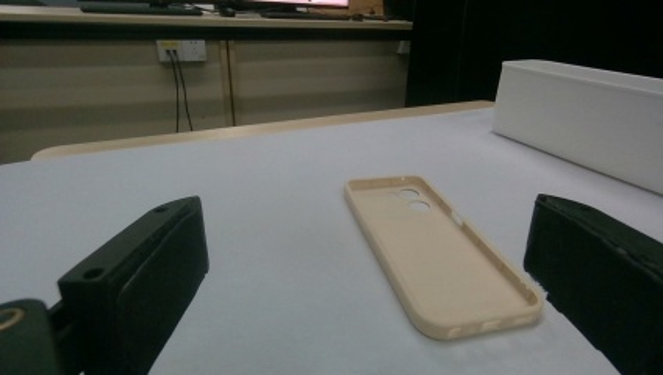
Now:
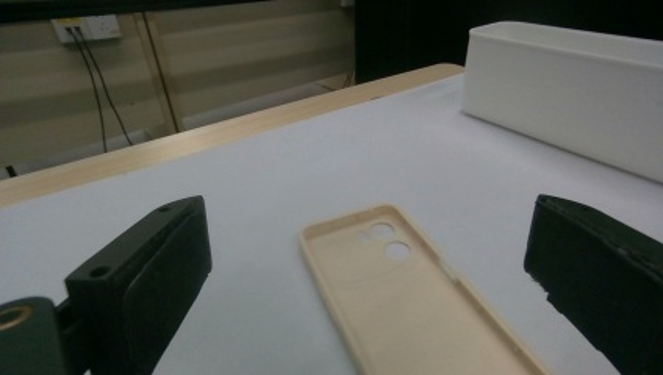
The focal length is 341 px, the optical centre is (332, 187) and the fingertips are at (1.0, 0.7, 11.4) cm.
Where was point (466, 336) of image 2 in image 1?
[465, 257]
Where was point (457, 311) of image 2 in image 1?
[460, 243]
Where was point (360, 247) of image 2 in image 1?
[390, 200]
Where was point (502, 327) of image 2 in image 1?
[493, 253]
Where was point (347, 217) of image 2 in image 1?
[383, 180]
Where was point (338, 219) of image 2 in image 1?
[376, 179]
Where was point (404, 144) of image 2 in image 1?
[437, 146]
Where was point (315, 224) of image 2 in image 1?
[357, 179]
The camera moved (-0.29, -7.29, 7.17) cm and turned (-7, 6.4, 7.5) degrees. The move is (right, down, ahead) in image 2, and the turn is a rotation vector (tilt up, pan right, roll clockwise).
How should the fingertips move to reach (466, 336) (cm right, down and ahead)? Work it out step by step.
In image 1: (465, 257)
Lens distortion: small
With the camera's turn undone = (465, 257) rotated by (7, -6.4, -7.5) degrees = (426, 198)
Shift in y = 198 - 336 = -138 px
Pixels from centre = 198 - 187 = 11 px
Depth = (focal length * move down - pixels from centre * move ahead) / shift = (341 * (-7.29) - 11 * 7.17) / (-138) = (-2485.89 - 78.87) / (-138) = -2564.76 / (-138) = 18.6 cm
Right of the camera = (x - centre x) * depth / focal length = (466 - 332) * 18.6 / 341 = 7.3 cm
Down from the camera = (y - centre y) * depth / focal length = (336 - 187) * 18.6 / 341 = 8.1 cm
From the fingertips = (right, down, depth) - fingertips = (7.3, 8.1, 18.6) - (1.0, 0.7, 11.4) = (6.3, 7.4, 7.2) cm
Between the fingers? no
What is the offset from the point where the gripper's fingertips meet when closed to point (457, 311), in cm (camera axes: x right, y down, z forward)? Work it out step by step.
In image 1: (460, 243)
Lens distortion: small
With the camera's turn undone = (460, 243) rotated by (7, -6.4, -7.5) degrees = (420, 186)
Shift in y = 186 - 311 = -125 px
Pixels from centre = 186 - 187 = -1 px
Depth = (focal length * move down - pixels from centre * move ahead) / shift = (341 * (-7.29) - (-1) * 7.17) / (-125) = (-2485.89 - (-7.17)) / (-125) = -2478.72 / (-125) = 19.8 cm
Right of the camera = (x - centre x) * depth / focal length = (457 - 332) * 19.8 / 341 = 7.3 cm
Down from the camera = (y - centre y) * depth / focal length = (311 - 187) * 19.8 / 341 = 7.2 cm
From the fingertips = (right, down, depth) - fingertips = (7.3, 7.2, 19.8) - (1.0, 0.7, 11.4) = (6.3, 6.5, 8.4) cm
Between the fingers? no
